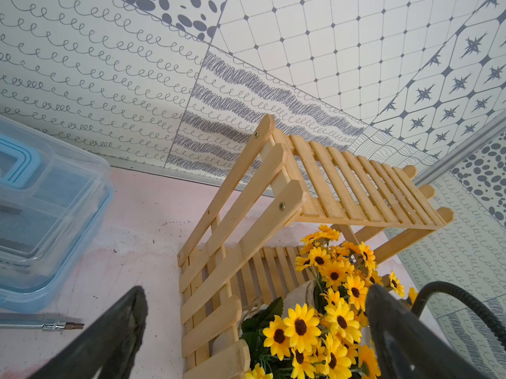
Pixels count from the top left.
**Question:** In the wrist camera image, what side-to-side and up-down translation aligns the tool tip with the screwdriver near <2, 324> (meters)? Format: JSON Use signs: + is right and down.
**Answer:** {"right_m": -0.270, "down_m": 0.161}

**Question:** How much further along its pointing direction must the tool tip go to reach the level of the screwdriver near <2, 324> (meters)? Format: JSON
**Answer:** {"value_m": 0.086}

